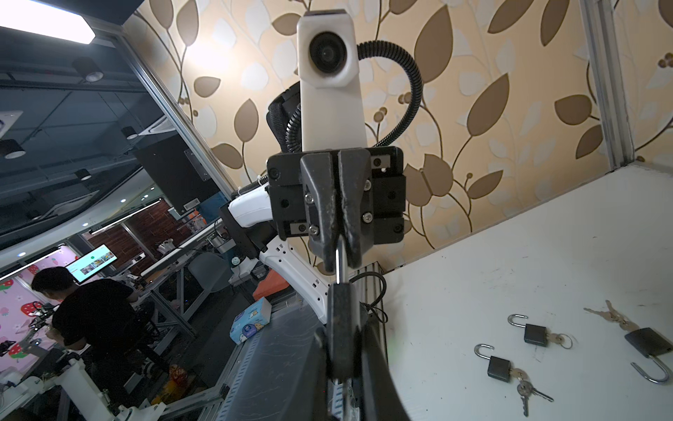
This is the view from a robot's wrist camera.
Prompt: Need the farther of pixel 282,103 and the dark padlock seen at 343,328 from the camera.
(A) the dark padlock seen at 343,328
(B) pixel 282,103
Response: (B)

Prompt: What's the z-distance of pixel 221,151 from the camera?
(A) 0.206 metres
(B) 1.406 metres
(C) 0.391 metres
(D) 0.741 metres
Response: (D)

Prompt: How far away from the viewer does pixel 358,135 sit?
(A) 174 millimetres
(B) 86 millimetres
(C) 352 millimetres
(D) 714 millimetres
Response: (A)

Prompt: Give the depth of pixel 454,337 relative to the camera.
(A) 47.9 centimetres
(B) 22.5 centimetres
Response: (A)

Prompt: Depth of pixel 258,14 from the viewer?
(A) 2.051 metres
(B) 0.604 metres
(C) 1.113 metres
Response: (B)

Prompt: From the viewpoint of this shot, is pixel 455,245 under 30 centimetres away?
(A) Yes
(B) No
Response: (B)

